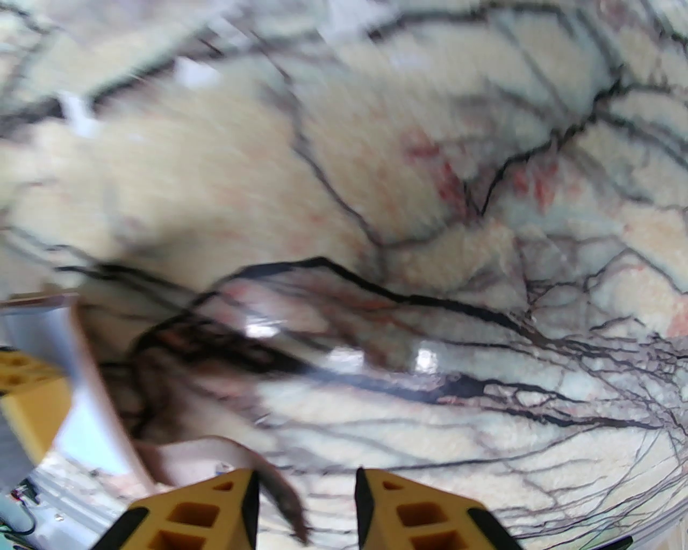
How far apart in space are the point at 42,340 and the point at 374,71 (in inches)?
6.97

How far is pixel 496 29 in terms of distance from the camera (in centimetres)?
8.4

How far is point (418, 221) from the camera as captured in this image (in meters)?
0.107

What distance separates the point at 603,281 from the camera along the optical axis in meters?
0.101

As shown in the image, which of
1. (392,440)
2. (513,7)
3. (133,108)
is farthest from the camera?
(392,440)

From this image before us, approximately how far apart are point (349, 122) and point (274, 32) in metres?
0.040

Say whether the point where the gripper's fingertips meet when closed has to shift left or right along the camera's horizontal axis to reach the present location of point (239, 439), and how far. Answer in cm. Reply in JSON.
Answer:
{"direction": "left", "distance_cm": 3.4}

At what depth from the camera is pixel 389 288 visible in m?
0.115

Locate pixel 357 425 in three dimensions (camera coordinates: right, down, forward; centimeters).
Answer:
(1.8, 5.8, 13.2)

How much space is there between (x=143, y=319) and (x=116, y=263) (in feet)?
0.082

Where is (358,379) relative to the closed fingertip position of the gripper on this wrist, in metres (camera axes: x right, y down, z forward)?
(0.015, -0.012, 0.036)

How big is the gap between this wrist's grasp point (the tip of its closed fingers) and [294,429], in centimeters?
4.9

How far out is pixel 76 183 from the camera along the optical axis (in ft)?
0.398

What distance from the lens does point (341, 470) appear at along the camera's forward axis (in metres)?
0.141

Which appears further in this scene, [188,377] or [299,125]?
[188,377]

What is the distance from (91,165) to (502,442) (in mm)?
205

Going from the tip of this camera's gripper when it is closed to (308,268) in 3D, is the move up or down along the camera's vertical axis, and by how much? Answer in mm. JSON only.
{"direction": "up", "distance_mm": 52}

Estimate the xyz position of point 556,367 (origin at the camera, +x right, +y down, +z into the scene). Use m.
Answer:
(0.097, 0.035, 0.114)

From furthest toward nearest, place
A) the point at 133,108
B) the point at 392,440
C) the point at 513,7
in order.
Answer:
the point at 392,440, the point at 133,108, the point at 513,7

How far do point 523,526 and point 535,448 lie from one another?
0.251 feet

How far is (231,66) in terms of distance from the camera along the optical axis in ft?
0.332

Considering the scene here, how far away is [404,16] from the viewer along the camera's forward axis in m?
0.088

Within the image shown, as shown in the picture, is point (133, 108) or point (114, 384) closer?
point (133, 108)

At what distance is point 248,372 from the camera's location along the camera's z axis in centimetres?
13.2

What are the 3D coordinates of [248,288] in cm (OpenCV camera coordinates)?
(-2.1, 0.3, 12.2)

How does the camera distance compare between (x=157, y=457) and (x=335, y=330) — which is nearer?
(x=335, y=330)
